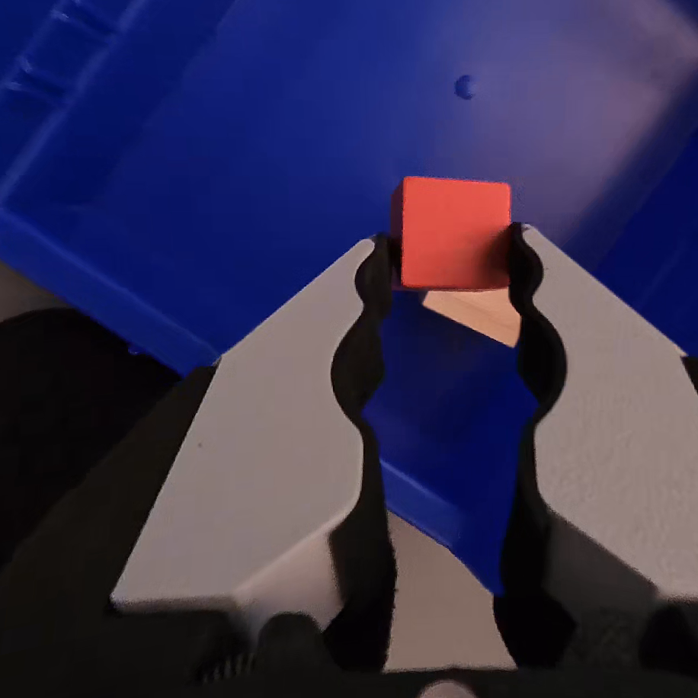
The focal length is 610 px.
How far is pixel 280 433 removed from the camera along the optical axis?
8.7cm

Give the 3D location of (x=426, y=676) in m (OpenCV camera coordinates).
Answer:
(0.007, 0.028, 0.055)

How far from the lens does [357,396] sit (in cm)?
10.7

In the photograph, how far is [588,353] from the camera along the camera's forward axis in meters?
0.091

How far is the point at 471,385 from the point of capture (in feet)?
0.878

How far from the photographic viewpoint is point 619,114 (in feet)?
0.787

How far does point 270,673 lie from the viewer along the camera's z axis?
59mm

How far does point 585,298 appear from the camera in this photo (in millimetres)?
103

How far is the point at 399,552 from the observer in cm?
28.9

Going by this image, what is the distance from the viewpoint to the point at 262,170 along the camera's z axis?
254mm
